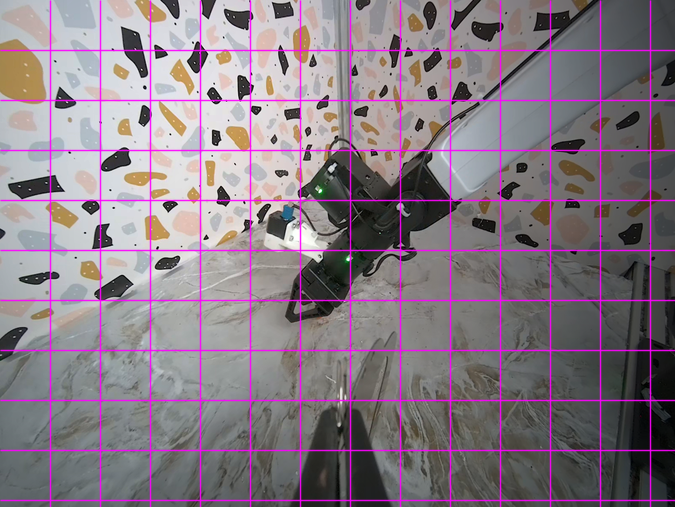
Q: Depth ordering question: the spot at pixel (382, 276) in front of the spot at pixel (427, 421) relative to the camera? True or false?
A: false
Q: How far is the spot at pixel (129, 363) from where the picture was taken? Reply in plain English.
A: By my estimate, the spot at pixel (129, 363) is 425 mm from the camera.
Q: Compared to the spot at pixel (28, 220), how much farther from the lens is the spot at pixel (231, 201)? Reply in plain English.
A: How much farther the spot at pixel (231, 201) is than the spot at pixel (28, 220) from the camera: 239 mm.
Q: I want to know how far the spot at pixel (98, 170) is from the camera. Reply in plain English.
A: The spot at pixel (98, 170) appears at a camera distance of 483 mm.
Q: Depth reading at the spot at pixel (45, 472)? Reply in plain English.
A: From the viewpoint of this photo, the spot at pixel (45, 472) is 319 mm away.
